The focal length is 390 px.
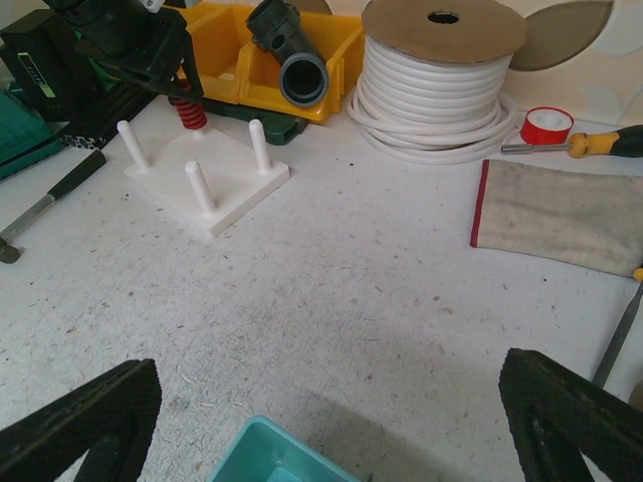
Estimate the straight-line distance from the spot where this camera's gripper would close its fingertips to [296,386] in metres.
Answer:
0.21

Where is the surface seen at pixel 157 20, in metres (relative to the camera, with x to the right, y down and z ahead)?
(-0.148, -0.200, 0.353)

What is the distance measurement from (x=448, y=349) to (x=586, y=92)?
1.301 feet

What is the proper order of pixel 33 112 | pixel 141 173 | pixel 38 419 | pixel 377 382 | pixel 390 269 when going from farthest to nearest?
pixel 33 112, pixel 141 173, pixel 390 269, pixel 377 382, pixel 38 419

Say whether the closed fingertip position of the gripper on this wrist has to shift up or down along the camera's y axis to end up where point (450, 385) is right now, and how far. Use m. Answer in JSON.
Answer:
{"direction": "down", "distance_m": 0.072}

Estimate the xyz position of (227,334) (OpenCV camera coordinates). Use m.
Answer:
(-0.074, 0.078, 0.318)

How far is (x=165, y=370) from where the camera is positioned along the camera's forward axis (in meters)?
0.30

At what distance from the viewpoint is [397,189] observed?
1.362 ft

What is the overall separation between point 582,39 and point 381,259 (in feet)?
1.18

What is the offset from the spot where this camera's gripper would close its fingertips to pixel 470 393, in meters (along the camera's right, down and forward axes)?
(0.107, 0.076, 0.179)

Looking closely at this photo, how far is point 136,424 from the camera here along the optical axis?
3.38 inches

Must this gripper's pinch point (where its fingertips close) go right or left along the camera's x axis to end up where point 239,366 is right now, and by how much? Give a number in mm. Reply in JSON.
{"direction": "left", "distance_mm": 62}

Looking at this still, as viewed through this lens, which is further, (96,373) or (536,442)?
(96,373)

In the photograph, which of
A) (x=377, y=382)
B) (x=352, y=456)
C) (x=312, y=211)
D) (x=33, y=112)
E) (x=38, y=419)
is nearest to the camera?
(x=38, y=419)

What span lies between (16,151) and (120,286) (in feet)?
0.83

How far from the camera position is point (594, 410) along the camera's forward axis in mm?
62

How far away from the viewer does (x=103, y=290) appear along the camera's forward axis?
35.4cm

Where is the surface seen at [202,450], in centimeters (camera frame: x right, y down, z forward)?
(-7.9, 14.3, 26.2)

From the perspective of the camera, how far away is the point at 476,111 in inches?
16.41

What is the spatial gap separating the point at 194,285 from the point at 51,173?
0.28 m

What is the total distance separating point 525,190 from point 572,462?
14.03 inches

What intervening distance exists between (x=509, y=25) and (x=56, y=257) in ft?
1.70

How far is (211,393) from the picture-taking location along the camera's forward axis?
0.29 m

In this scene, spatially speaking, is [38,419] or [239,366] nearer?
[38,419]

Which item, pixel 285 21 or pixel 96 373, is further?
pixel 285 21

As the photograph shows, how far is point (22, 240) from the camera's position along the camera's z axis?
403mm

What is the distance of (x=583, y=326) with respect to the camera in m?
0.30
